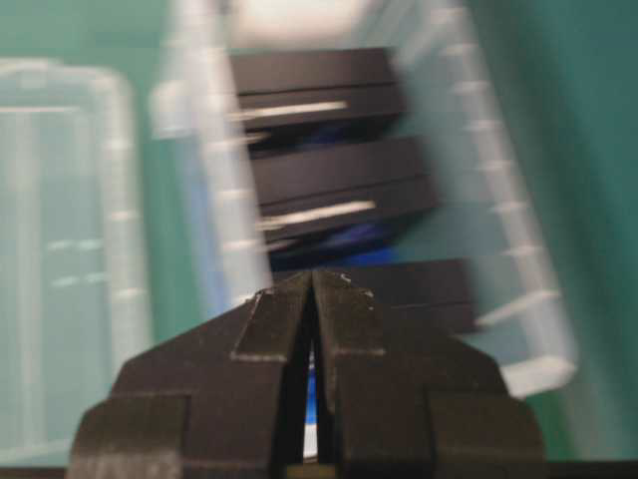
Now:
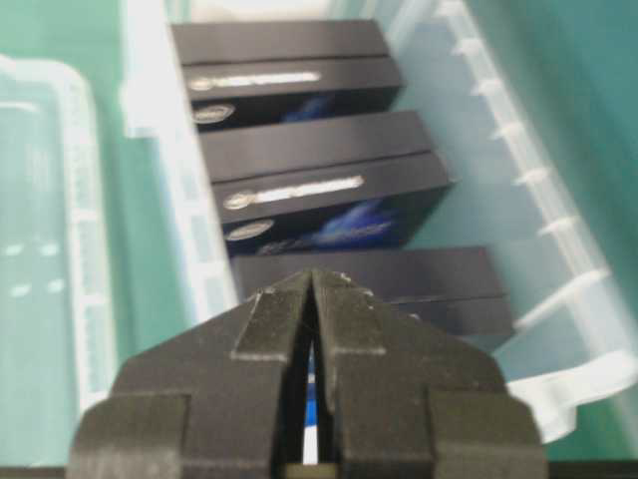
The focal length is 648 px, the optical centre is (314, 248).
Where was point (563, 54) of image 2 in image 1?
[537, 59]
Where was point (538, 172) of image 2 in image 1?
[514, 205]
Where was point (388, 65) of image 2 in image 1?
[393, 92]
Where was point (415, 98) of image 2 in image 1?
[412, 123]
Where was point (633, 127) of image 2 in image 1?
[593, 133]
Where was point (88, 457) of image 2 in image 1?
on the gripper
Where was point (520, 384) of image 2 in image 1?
hidden
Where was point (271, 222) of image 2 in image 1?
[294, 239]
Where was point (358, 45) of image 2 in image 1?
[365, 75]
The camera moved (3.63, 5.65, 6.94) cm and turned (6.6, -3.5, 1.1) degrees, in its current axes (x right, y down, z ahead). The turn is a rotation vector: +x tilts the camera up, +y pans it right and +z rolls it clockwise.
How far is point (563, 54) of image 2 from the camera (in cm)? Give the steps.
In image 1: (537, 59)
Lens distortion: small
Without the rotation = (537, 59) rotated by (-6.6, 3.5, -1.1) degrees = (573, 130)
Shift in y = 130 - 54 = 76 px
Pixels from centre = 130 - 248 = -118 px
Depth = (focal length * move down - pixels from centre * move ahead) / shift = (648 * 5.65 - (-118) * 6.94) / 76 = (3661.2 - (-818.92)) / 76 = 4480.12 / 76 = 58.9 cm
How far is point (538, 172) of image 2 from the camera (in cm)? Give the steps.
In image 1: (514, 205)
Lens distortion: small
Without the rotation = (514, 205) rotated by (-6.6, 3.5, -1.1) degrees = (558, 275)
Shift in y = 275 - 172 = 103 px
Pixels from centre = 275 - 248 = 27 px
Depth = (focal length * move down - pixels from centre * move ahead) / shift = (648 * 5.65 - 27 * 6.94) / 103 = (3661.2 - 187.38) / 103 = 3473.82 / 103 = 33.7 cm
